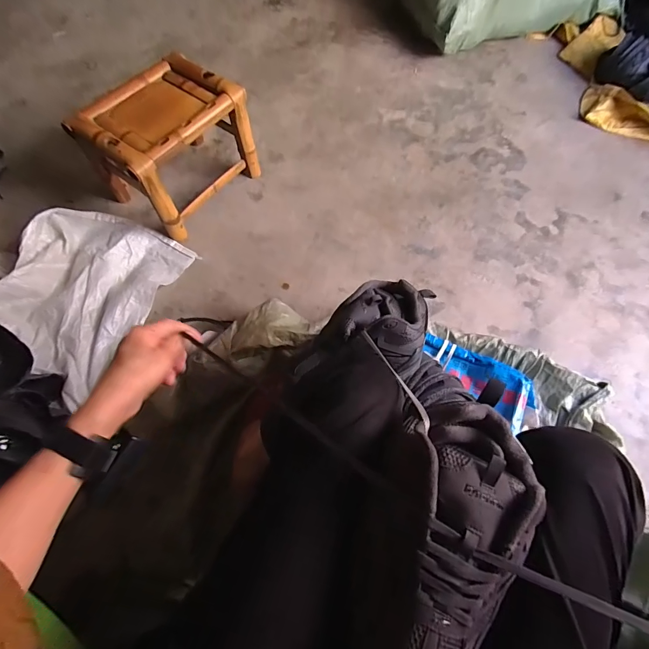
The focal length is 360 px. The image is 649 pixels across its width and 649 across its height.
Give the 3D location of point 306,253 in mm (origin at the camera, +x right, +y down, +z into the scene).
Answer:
(-50, -198, 1013)

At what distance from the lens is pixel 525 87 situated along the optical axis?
1.35m

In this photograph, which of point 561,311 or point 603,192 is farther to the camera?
point 603,192

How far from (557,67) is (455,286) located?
45.14 inches

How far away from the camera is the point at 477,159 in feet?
3.88

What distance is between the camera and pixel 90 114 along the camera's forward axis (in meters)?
0.91

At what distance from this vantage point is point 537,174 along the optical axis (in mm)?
1166

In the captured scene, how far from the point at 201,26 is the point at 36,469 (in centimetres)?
193.8

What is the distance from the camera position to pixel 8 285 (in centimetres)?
87.6

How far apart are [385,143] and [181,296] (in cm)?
82.6

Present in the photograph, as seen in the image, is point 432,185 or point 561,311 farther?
point 432,185

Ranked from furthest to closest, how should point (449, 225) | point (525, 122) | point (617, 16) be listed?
point (617, 16) → point (525, 122) → point (449, 225)

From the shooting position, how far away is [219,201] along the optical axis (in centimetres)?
107.9

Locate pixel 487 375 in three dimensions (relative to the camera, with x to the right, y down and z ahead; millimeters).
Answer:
(300, 95, 671)

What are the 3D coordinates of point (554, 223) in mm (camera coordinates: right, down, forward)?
(675, -295, 1067)

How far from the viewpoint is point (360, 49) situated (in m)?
1.47

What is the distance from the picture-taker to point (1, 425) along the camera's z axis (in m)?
0.66

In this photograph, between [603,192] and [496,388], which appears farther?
[603,192]

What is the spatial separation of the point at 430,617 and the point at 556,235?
3.565 ft

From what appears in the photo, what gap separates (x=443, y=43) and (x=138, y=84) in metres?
1.06

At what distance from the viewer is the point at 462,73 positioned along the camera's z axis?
4.587ft

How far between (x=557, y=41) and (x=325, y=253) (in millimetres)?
1423

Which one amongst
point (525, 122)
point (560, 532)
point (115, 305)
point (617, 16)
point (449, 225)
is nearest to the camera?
point (560, 532)
